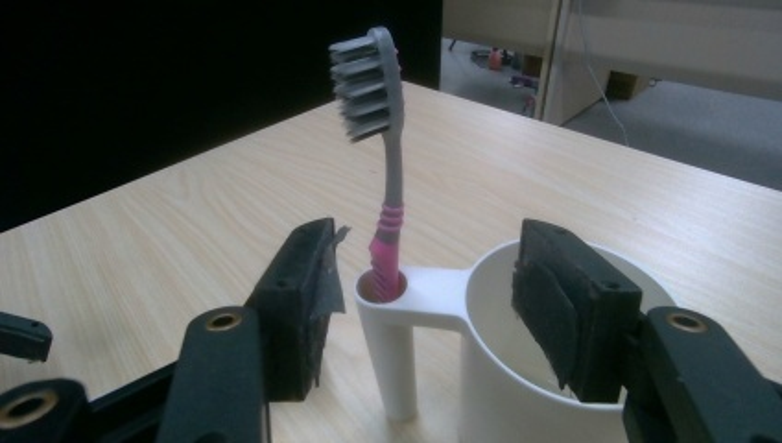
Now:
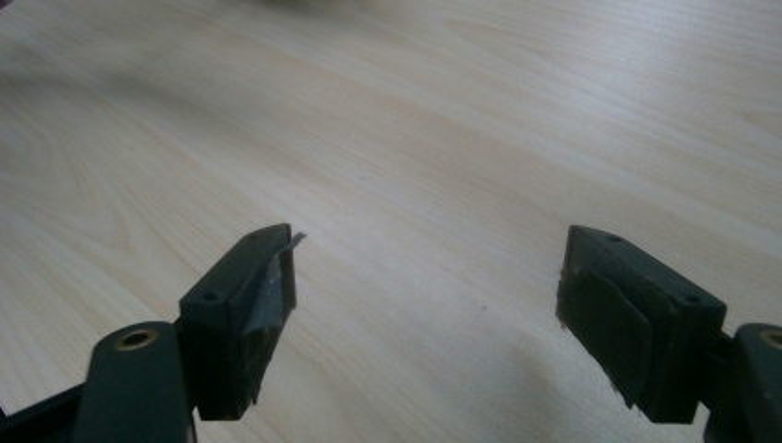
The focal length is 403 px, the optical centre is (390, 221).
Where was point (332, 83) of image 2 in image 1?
out of view
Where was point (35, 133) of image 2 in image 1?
out of view
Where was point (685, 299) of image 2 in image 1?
on the gripper
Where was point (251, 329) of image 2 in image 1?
on the gripper
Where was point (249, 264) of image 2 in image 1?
on the gripper
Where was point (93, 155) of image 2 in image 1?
out of view
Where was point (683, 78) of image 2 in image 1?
out of view
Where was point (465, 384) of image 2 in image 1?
out of view
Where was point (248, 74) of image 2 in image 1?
out of view
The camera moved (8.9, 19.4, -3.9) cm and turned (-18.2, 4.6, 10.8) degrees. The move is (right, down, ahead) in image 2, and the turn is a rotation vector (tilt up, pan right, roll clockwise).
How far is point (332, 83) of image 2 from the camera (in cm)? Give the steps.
Same point in image 1: out of view, so can't triangulate
Depth ≈ 20.4 cm
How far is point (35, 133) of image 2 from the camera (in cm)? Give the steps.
Same point in image 1: out of view, so can't triangulate
Depth ≈ 21.4 cm
